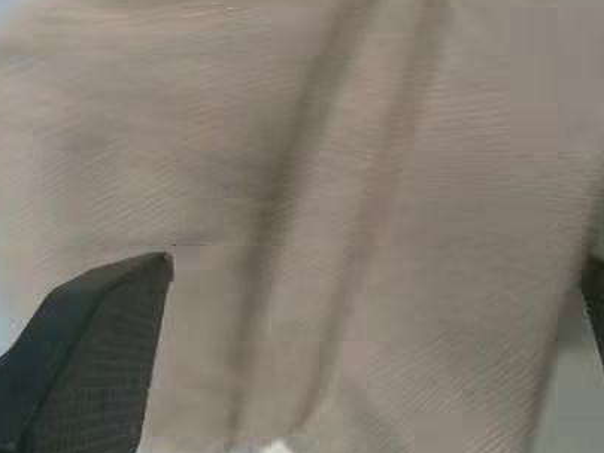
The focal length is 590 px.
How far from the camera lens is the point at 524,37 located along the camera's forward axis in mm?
114

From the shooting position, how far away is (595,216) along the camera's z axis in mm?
96

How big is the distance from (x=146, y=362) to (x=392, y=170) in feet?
0.204

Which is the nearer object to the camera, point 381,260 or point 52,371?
point 52,371

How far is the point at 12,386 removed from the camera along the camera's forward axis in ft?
0.207

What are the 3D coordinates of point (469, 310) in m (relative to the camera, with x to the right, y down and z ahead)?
(0.031, 0.016, 0.108)

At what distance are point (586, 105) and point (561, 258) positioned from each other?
2.8cm

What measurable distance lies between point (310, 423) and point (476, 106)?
0.274ft

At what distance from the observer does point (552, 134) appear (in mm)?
102

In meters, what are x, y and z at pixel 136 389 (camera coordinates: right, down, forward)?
(-0.024, 0.024, 0.088)

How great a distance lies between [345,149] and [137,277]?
5.3 centimetres

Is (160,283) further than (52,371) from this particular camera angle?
Yes

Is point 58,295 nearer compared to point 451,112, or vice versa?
point 58,295

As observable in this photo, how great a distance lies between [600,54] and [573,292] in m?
0.043

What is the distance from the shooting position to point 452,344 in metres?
0.110

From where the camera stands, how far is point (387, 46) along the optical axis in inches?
4.89

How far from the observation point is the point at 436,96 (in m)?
0.121

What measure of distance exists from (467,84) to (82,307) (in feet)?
0.278

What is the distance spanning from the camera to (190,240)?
0.126 metres

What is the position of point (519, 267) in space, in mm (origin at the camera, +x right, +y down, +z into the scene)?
(38, 7, 101)

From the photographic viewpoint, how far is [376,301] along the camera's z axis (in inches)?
4.94
